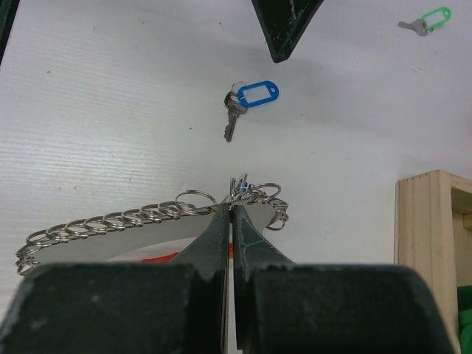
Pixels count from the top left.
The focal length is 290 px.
The real width of the blue plastic tag @ (x=245, y=91) is roughly 23 mm.
The distance from the camera to the blue plastic tag @ (x=245, y=91) comes out to 286 mm.
